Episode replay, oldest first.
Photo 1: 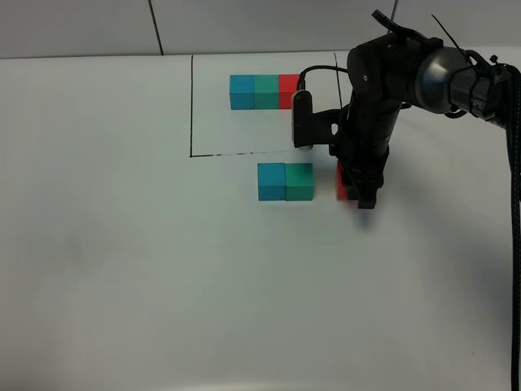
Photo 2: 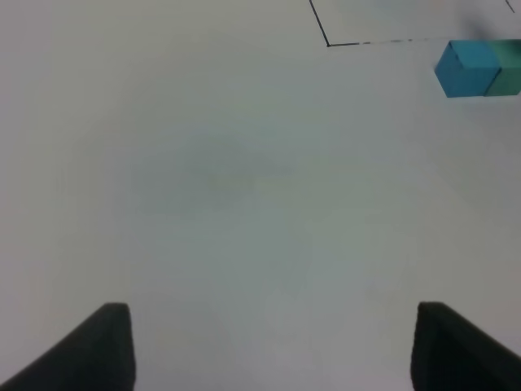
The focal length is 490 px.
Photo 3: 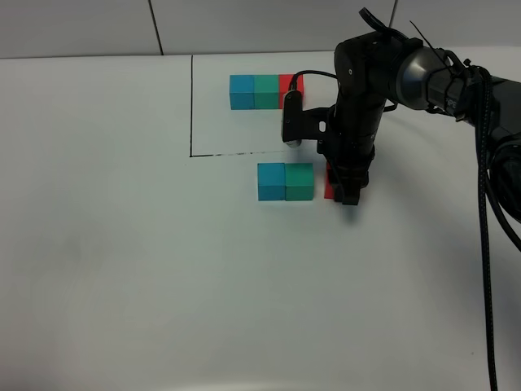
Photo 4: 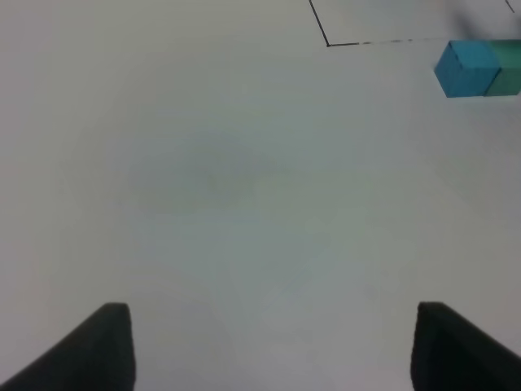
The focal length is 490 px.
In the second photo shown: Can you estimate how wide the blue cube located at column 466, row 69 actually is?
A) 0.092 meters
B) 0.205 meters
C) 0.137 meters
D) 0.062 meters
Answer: D
